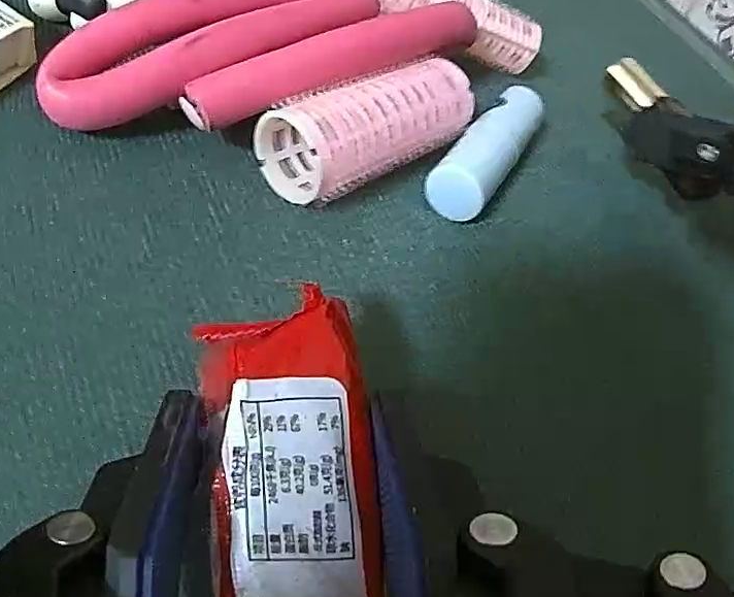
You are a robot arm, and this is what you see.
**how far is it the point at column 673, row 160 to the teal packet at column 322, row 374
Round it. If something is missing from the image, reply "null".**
null

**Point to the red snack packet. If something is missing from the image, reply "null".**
column 296, row 552

